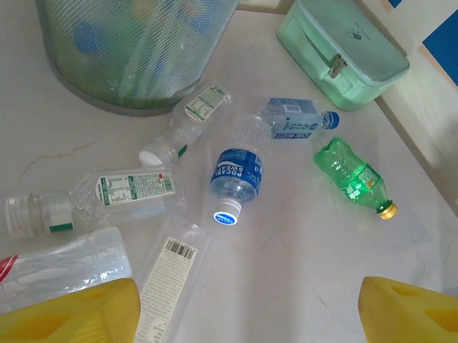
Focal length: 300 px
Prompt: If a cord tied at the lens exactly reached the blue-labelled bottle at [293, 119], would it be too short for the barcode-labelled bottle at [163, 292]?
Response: No.

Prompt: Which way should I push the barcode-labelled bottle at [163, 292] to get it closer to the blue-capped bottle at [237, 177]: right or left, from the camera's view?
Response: Right.

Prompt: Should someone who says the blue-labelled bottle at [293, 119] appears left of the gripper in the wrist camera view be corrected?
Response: Yes.

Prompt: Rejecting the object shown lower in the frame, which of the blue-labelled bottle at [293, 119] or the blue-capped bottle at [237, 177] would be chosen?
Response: The blue-labelled bottle.

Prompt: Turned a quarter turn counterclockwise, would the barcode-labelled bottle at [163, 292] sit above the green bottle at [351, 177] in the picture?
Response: No.

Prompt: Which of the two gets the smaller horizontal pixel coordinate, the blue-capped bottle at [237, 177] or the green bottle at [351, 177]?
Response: The blue-capped bottle.

